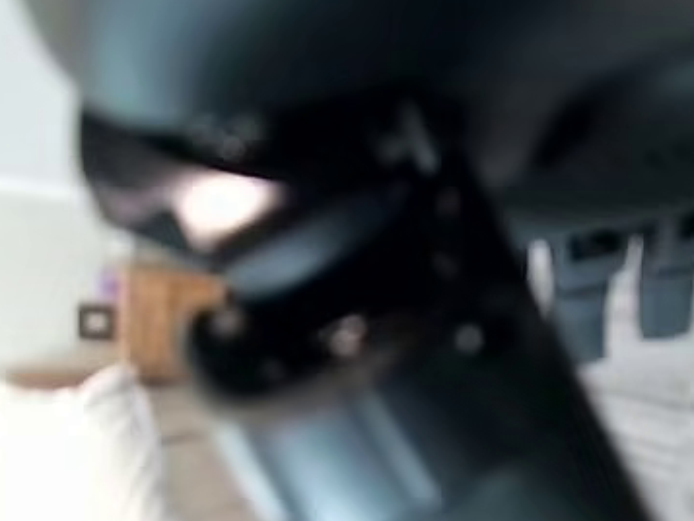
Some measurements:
camera-to-surface at (150, 205) distance (mm) = 73
camera-to-surface at (588, 88) distance (mm) = 65
camera-to-surface at (277, 263) distance (mm) = 67
camera-to-surface at (286, 520) distance (mm) = 65
camera-to-surface at (626, 251) distance (mm) = 110
camera-to-surface at (269, 494) distance (mm) = 65
